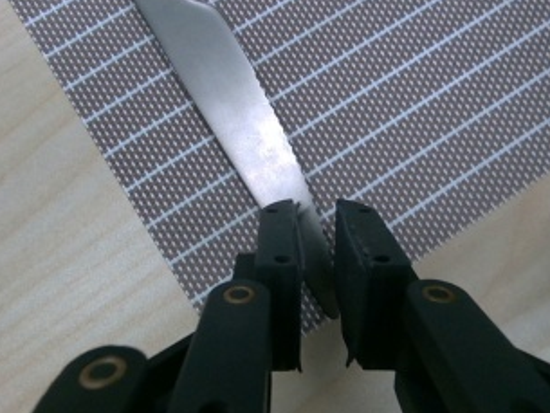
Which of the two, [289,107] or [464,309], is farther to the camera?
[289,107]

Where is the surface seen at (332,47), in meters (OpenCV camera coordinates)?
(0.018, -0.050, 0.121)

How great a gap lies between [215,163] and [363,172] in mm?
44

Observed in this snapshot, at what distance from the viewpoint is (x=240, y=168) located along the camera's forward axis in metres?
0.10

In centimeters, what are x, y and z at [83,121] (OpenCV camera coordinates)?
(-5.8, -2.6, 12.0)

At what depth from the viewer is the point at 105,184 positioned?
117 mm

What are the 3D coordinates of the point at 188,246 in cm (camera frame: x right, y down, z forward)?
(-2.5, 1.2, 11.4)

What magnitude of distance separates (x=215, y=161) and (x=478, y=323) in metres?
0.08

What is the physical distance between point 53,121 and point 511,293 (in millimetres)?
146

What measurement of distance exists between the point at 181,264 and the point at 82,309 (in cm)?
3.1

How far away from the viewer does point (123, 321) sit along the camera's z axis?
0.11 meters

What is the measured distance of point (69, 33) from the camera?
0.12 m

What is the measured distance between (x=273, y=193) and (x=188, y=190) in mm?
31

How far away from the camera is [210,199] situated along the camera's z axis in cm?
11.6

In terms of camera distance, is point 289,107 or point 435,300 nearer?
point 435,300

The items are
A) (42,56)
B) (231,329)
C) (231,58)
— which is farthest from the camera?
(42,56)

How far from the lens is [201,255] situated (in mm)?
114

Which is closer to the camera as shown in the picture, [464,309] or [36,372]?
[464,309]

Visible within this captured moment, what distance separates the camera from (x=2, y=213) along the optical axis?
11.7 centimetres

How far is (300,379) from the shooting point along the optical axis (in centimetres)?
10.9

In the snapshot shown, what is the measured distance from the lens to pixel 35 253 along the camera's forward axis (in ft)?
0.38

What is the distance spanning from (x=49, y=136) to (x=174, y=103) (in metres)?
0.04

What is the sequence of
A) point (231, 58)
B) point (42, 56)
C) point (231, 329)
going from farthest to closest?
point (42, 56) > point (231, 58) > point (231, 329)
